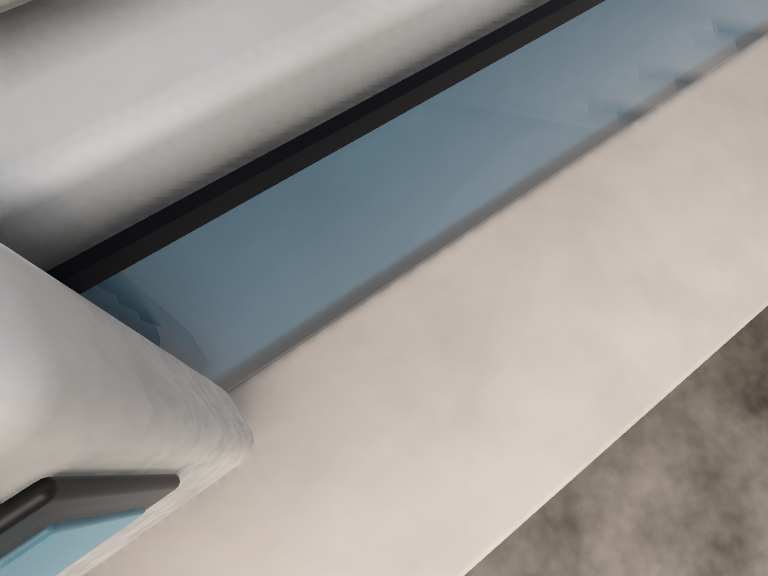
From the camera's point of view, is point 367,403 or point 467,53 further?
point 367,403

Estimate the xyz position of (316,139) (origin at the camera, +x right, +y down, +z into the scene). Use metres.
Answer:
(-0.050, -0.111, 0.374)

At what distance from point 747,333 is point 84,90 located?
1.940m

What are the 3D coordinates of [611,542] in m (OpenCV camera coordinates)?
(0.636, 0.711, 1.397)

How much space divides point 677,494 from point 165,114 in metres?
1.670

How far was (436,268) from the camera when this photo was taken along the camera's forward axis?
881 millimetres

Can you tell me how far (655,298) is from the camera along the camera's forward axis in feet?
2.924

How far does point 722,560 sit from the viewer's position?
1402 millimetres

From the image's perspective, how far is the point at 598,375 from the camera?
83.6 cm

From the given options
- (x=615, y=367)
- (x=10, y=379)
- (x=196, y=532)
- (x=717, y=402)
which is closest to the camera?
(x=10, y=379)

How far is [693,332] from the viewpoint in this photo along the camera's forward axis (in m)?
0.874

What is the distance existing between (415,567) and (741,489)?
4.172 feet

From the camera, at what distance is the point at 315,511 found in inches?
28.93

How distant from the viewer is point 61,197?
0.998 ft

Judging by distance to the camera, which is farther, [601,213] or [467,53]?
[601,213]

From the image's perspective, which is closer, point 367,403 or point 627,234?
point 367,403

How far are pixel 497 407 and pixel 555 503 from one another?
2.645ft

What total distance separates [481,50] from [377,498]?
61.7 centimetres

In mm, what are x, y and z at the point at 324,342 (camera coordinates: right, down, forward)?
(-98, 90, 822)

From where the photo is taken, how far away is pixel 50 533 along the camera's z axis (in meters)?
0.296

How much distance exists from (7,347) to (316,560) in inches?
24.56

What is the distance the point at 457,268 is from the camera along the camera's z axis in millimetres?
884

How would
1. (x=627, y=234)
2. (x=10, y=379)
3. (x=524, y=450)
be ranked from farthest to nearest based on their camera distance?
(x=627, y=234)
(x=524, y=450)
(x=10, y=379)
